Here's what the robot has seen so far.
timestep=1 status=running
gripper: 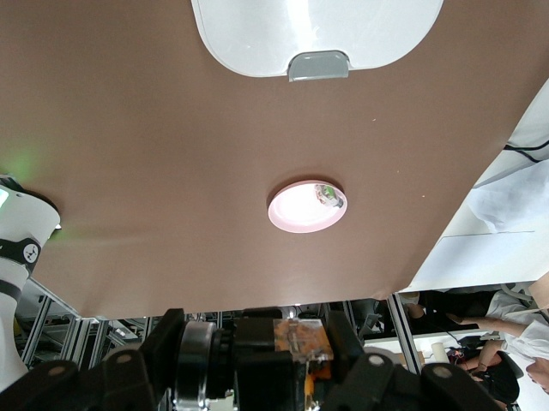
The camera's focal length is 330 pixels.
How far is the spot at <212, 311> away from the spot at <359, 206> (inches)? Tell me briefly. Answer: Around 28.8 inches, point to point.
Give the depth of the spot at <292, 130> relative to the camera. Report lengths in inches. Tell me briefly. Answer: I'd say 23.9 inches.
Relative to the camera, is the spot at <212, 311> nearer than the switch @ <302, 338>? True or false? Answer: False
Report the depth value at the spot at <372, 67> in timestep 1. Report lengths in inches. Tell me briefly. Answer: Its depth is about 14.2 inches.
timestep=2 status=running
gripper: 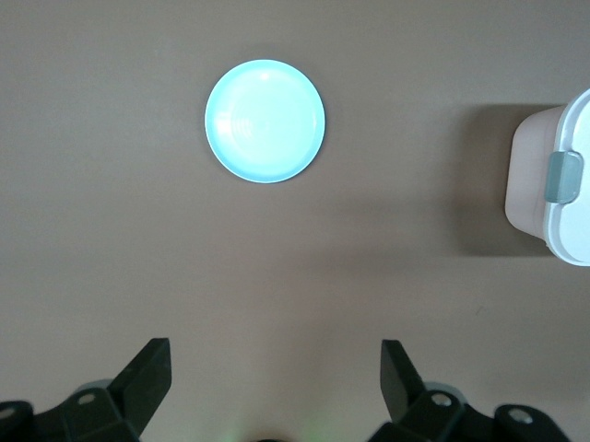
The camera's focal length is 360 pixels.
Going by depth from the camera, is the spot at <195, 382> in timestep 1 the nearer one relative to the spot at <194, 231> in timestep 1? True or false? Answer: True
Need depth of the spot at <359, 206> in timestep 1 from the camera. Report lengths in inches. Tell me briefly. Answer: 31.7 inches or so.
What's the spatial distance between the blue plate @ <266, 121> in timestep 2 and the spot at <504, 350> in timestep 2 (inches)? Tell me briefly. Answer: Roughly 23.6 inches in a straight line.
